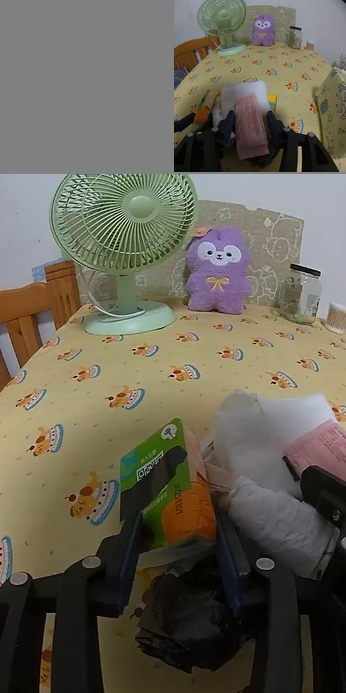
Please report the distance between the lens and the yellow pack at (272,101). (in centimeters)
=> 15.6
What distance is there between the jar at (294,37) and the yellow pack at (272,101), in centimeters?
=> 43.9
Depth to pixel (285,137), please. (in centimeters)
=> 6.9
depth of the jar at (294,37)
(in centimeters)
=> 41.0
